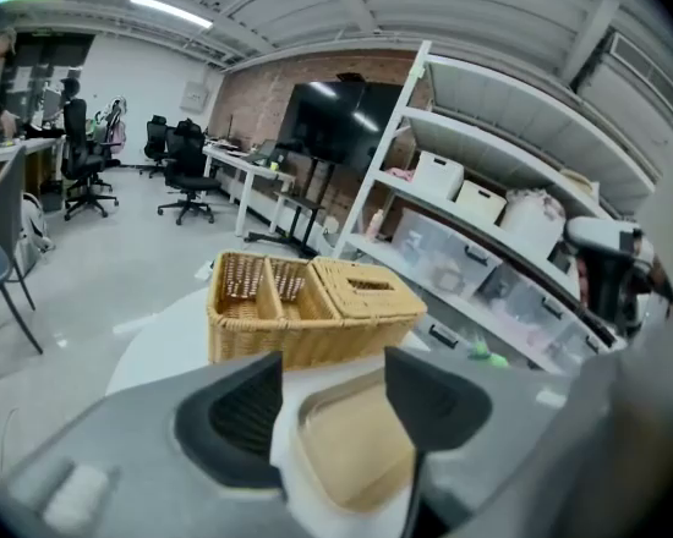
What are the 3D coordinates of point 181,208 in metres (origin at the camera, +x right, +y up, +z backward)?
(-1.828, 0.709, -1.718)

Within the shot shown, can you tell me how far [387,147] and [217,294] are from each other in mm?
1116

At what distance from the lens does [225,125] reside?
246.7 centimetres

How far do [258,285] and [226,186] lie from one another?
3262 mm

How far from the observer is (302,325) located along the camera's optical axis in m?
0.164

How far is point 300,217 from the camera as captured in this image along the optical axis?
2038 mm

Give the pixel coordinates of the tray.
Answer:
(350, 448)

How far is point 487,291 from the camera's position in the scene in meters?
1.121

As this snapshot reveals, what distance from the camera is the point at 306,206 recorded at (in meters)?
1.429

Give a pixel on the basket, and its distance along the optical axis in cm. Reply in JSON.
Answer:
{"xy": [297, 311], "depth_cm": 28.7}

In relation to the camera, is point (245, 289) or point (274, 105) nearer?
point (245, 289)

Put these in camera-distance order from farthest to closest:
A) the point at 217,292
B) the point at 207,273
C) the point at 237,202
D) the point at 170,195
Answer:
1. the point at 237,202
2. the point at 170,195
3. the point at 207,273
4. the point at 217,292

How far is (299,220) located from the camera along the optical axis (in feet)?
6.735

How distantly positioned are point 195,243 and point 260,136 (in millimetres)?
1863

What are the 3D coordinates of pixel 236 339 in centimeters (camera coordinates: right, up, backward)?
(-8.4, -6.1, -14.0)

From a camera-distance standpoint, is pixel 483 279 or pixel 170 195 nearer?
pixel 483 279

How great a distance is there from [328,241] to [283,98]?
209.1cm

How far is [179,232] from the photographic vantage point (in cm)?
134.4

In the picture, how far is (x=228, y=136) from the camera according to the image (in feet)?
6.856
